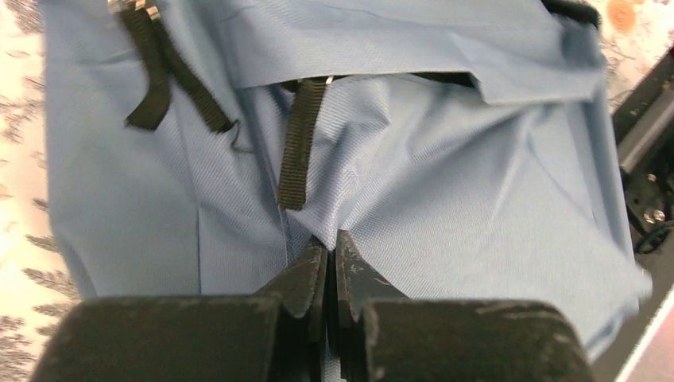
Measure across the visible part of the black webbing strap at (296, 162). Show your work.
True span ≈ 5.5 cm
Endpoints: (287, 209), (313, 77)
Apparent span = sqrt((313 - 287)^2 + (209 - 77)^2) = 135 px
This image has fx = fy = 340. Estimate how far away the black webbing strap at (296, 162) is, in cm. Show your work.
Distance = focal length * true span / apparent span = 340 * 5.5 / 135 = 13.9 cm
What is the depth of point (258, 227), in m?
0.15
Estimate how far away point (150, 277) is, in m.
0.16
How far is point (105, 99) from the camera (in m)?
0.17
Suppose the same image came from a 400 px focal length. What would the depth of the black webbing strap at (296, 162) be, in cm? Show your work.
Distance = focal length * true span / apparent span = 400 * 5.5 / 135 = 16.3 cm
